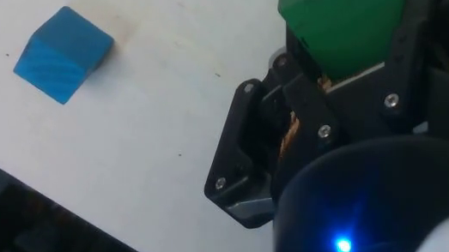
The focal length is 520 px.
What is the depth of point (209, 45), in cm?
43.7
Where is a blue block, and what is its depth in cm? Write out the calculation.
Location: (67, 47)
Endpoints: (39, 88), (86, 20)
Apparent size = sqrt((86 - 39)**2 + (88 - 20)**2) = 83 px
True size ~ 6.8 cm
Distance from the camera = focal length * true size / apparent size = 520 * 6.8 / 83 = 42.6 cm
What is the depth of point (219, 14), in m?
0.418
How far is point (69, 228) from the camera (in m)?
1.862
